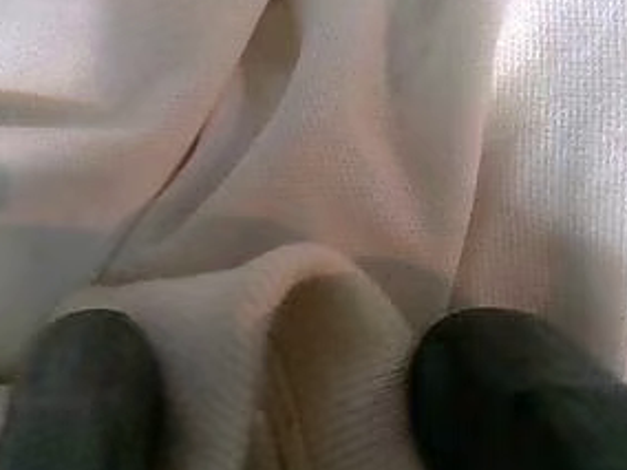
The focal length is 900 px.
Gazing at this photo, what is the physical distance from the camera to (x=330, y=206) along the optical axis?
11.0cm

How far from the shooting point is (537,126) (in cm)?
10.8

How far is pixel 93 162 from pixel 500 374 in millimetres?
62

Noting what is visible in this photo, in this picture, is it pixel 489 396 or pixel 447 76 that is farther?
pixel 447 76

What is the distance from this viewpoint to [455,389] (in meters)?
0.090

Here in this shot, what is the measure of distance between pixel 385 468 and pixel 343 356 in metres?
0.013

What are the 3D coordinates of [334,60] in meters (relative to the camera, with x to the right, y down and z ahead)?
(0.002, -0.022, 0.116)

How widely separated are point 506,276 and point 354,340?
21mm

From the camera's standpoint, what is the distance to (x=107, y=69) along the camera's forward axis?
0.384ft

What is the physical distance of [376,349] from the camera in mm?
99

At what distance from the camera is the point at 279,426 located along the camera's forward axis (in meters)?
0.100

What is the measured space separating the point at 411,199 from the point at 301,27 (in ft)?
0.095

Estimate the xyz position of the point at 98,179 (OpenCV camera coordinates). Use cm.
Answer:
(-2.9, -0.7, 11.8)

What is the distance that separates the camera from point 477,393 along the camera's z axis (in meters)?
0.086

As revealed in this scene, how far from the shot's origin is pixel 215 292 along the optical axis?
0.312 ft

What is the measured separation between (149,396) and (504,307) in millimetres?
39

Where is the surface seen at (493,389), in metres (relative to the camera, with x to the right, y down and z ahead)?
(0.016, 0.014, 0.084)

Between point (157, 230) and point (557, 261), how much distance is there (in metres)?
0.050

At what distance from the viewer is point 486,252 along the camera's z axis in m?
0.108
